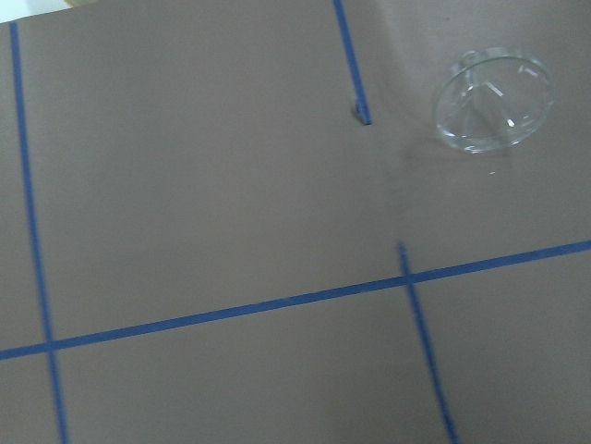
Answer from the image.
Work out how far the point at (565, 356) is from the camera's viewpoint. (in cm) No need to be exact. Digits only. -> 43
Work out how far the point at (283, 146) is from the camera's viewpoint. (in cm) No need to be exact. Digits only. -> 48
Work out how far the point at (174, 210) is from the camera's viewpoint. (in cm) No need to be exact. Digits only. -> 47
